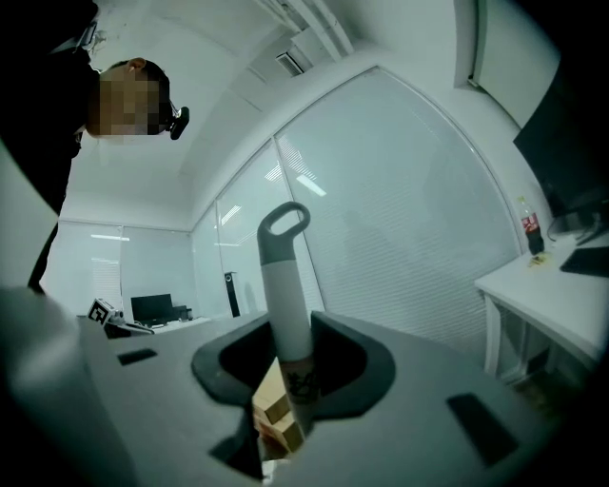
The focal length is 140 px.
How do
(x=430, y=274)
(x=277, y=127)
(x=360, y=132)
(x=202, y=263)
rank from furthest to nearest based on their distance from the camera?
(x=202, y=263) → (x=277, y=127) → (x=360, y=132) → (x=430, y=274)

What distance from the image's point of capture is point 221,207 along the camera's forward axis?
1.57 m

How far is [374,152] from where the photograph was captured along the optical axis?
0.68 meters

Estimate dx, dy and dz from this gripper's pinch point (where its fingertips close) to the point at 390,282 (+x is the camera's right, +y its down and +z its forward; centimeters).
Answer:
(43.9, 13.8, 52.1)

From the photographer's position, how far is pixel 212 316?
5.319 ft

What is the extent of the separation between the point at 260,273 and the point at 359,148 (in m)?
1.13

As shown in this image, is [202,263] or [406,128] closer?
[406,128]

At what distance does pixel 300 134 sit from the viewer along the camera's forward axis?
38.64 inches

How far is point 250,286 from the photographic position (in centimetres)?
120.1

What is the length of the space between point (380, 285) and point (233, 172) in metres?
1.72

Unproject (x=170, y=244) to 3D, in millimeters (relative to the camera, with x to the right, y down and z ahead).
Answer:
(-2125, 28, 1845)

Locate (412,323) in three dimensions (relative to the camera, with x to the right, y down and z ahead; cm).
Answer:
(53.6, 39.4, 54.4)

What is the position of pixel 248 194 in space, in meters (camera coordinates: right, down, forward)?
(-0.509, -0.463, 1.282)

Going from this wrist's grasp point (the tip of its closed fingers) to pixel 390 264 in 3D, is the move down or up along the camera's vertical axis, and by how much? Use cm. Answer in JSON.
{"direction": "down", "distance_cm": 5.3}

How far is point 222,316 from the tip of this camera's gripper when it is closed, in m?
1.85

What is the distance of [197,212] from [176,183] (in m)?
1.00

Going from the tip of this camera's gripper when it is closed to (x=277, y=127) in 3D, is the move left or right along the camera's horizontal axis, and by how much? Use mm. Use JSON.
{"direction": "left", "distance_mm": 222}

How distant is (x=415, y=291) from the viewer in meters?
0.56

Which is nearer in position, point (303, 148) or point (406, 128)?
point (406, 128)

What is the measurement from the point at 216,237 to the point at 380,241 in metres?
1.70

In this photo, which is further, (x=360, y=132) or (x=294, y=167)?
(x=294, y=167)

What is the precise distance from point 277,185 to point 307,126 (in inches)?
21.09

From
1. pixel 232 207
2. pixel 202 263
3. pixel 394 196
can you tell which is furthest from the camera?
pixel 202 263

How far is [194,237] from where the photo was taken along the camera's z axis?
2048mm

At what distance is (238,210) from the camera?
1.36m

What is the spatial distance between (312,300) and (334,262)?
0.916 feet

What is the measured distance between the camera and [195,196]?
6.997 ft
